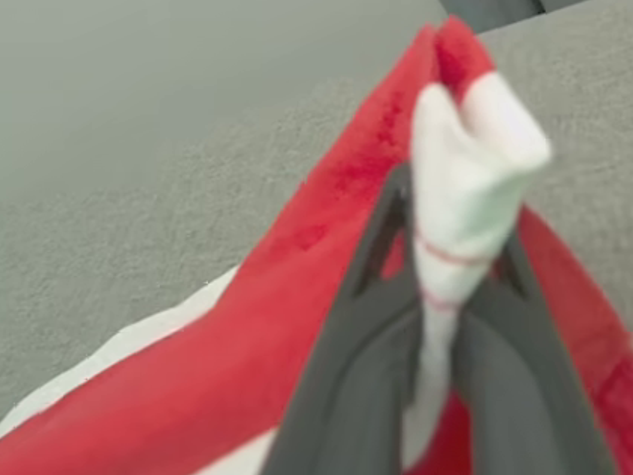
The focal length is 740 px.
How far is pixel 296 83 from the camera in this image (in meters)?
0.62

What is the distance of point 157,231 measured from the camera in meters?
0.27

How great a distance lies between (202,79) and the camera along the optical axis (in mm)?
638

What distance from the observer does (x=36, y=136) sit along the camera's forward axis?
0.74 m

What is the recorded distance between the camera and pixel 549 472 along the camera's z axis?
62 mm

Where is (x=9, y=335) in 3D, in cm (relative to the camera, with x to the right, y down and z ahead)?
(-10.1, 3.1, 27.3)

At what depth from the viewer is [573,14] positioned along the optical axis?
9.10 inches

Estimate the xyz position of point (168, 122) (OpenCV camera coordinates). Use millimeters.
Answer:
(-130, -104, 683)

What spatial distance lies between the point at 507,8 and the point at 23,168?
0.51m

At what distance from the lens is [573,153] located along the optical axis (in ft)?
0.61

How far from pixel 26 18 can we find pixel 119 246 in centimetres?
42.1

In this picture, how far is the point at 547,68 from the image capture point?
21.6cm
